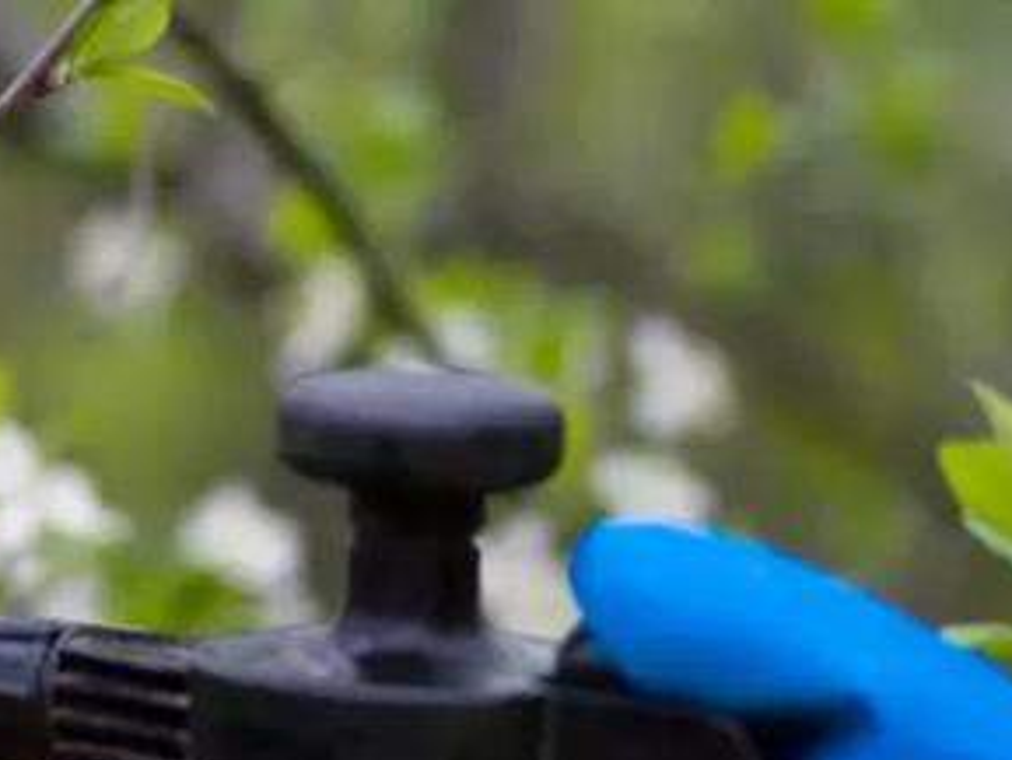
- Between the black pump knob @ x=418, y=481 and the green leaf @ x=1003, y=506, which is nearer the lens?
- The black pump knob.
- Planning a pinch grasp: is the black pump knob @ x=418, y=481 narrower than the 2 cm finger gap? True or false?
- False.
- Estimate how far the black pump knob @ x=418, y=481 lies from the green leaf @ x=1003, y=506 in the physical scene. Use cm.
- 20.0 cm.
